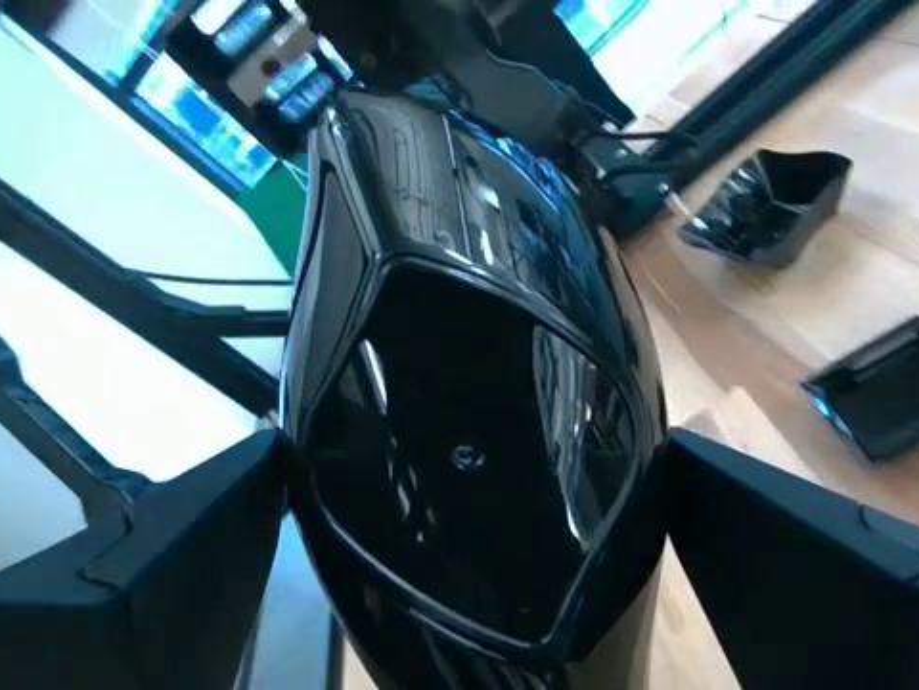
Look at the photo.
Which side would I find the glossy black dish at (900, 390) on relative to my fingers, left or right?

Right

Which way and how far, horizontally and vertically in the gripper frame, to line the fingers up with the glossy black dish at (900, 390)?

Right: 21.9 cm, then down: 6.8 cm

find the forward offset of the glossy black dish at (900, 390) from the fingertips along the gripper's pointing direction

About 17.3 cm

